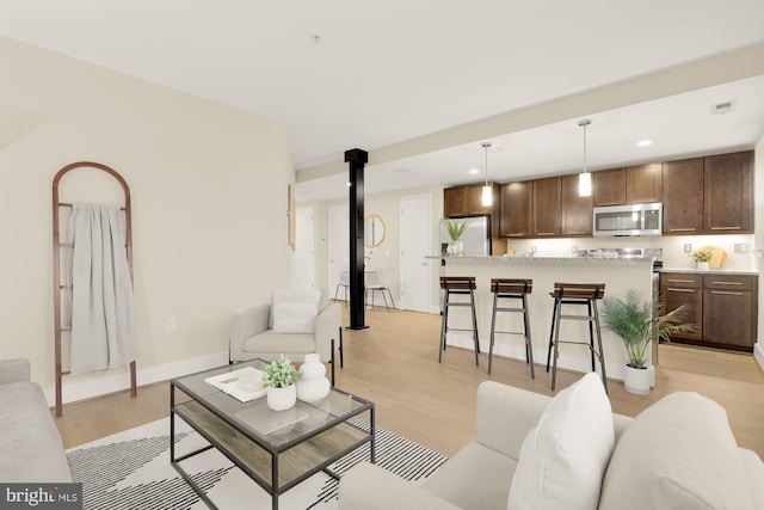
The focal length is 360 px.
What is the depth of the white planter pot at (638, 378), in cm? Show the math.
Opposite edges: (639, 367), (639, 395)
True size ≈ 21.6 cm
Size in the image = 395 - 367 = 28 px
Distance = focal length × true size / size in the image = 360 × 21.6 / 28 = 277.7 cm
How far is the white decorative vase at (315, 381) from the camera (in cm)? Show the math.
Opposite edges: (313, 353), (313, 403)
True size ≈ 24.1 cm
Size in the image = 403 - 353 = 50 px
Distance = focal length × true size / size in the image = 360 × 24.1 / 50 = 173.5 cm
